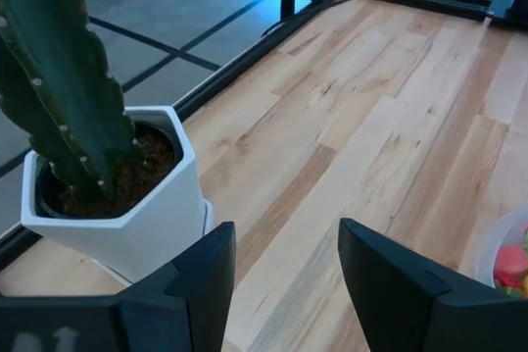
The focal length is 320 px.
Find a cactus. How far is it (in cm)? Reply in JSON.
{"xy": [44, 28], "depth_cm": 15.9}
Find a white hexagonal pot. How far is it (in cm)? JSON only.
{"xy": [133, 242], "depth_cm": 23.5}
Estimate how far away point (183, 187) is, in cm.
25.6
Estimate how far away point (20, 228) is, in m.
0.365
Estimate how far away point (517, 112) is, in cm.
47.2
